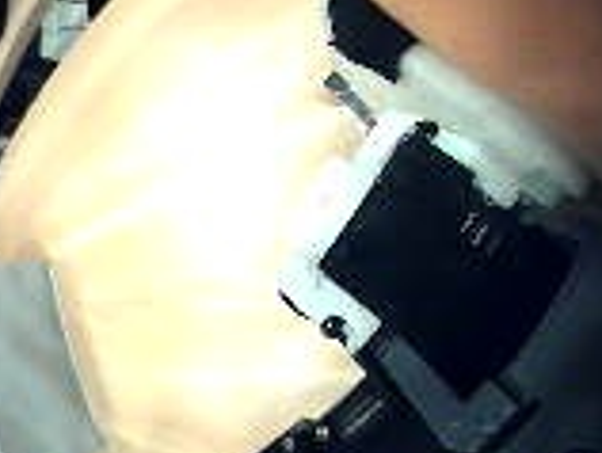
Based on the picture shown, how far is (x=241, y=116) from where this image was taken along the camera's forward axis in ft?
0.639

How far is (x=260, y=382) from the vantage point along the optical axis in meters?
0.204

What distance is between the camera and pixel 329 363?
0.185m

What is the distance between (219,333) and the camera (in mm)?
214

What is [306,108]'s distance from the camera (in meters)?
0.179

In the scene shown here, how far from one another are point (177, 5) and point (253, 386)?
0.340 meters

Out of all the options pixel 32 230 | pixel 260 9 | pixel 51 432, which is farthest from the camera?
pixel 32 230

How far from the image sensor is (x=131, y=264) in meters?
0.247

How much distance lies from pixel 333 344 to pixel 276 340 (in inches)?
1.62

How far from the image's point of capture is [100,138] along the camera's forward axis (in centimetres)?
25.3

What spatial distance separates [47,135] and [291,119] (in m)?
0.386

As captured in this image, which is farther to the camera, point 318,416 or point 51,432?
point 51,432

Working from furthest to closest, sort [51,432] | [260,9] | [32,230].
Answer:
[32,230], [51,432], [260,9]

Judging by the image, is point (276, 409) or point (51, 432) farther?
point (51, 432)

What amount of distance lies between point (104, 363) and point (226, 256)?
253 millimetres

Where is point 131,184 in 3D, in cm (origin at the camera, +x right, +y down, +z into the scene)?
(-15.9, -4.2, 23.9)

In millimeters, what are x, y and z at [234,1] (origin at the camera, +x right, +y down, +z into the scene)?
(-40, -179, 188)

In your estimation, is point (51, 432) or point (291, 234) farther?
point (51, 432)

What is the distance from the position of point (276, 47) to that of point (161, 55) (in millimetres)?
116

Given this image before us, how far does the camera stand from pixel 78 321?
0.299 metres

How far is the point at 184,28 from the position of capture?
20.5 cm

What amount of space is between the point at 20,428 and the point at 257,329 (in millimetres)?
359

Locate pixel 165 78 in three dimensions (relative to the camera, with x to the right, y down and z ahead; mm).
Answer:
(-111, -134, 216)
